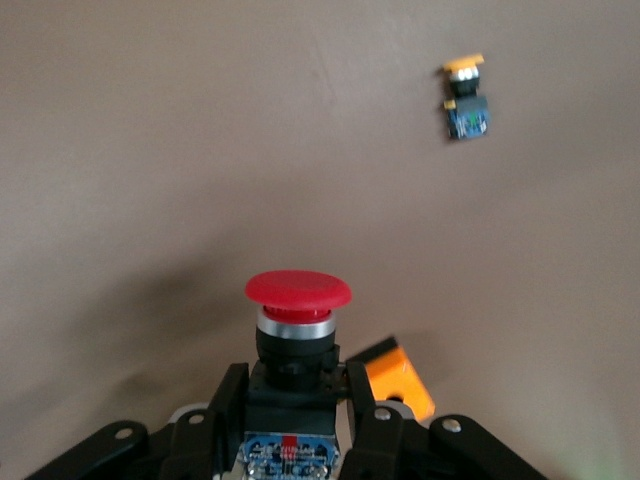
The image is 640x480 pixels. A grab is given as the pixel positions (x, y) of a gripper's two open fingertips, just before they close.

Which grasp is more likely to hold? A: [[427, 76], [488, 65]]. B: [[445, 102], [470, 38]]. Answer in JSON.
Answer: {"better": "A", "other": "finger_hits_object"}

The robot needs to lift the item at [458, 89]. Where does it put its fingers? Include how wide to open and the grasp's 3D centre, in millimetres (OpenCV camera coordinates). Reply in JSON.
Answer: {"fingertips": [[421, 113], [495, 84]], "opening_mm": 83, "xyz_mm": [144, -151, 407]}

